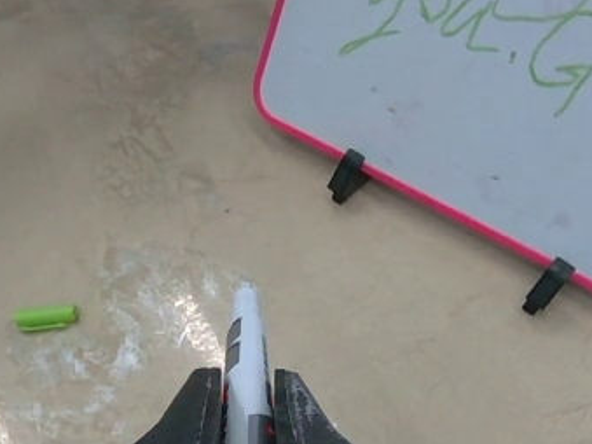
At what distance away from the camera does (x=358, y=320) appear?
1.427ft

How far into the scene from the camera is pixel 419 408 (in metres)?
0.40

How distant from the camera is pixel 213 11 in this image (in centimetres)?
63.8

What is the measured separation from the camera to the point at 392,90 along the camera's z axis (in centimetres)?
46.6

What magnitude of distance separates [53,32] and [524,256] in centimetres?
45.4

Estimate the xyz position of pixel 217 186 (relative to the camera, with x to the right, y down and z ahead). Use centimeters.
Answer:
(-5.8, -2.5, 51.0)

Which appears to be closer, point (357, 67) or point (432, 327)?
point (432, 327)

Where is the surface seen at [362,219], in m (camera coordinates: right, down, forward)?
(0.045, -0.001, 0.485)

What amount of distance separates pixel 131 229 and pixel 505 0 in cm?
28.2

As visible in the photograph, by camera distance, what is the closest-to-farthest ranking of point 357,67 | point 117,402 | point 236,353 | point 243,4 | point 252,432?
point 252,432 → point 236,353 → point 117,402 → point 357,67 → point 243,4

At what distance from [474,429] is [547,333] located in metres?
0.08

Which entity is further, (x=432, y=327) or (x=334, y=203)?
(x=334, y=203)

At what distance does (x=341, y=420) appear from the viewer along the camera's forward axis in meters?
0.39

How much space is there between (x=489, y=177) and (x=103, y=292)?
0.858 feet

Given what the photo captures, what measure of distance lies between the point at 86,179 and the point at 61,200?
25mm

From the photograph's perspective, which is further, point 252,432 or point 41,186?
point 41,186

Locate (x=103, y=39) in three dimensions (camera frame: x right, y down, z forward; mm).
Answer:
(-171, -161, 623)

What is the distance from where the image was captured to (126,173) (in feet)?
1.71

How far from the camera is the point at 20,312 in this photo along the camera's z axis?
17.25 inches

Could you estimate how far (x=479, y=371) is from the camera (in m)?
0.41

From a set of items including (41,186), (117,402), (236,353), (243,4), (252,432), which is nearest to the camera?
(252,432)

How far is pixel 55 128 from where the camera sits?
0.56m

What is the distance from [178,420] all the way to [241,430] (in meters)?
0.01
